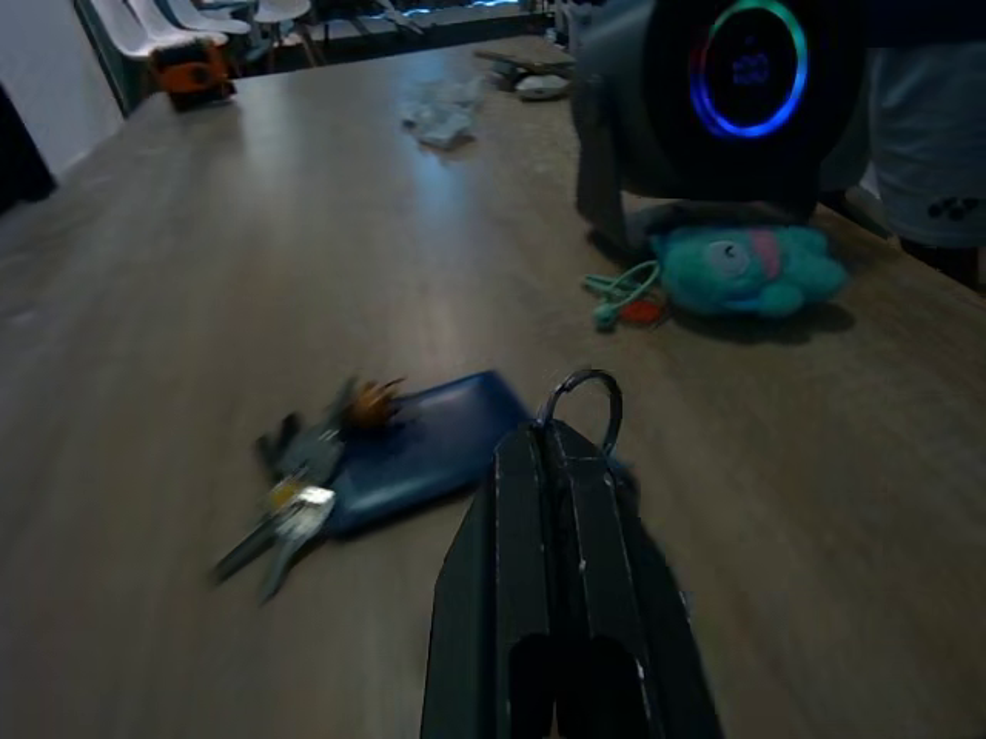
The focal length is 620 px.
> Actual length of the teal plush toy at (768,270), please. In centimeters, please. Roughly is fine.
about 9 cm
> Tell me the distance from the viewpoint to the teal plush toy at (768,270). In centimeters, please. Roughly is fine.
about 32 cm
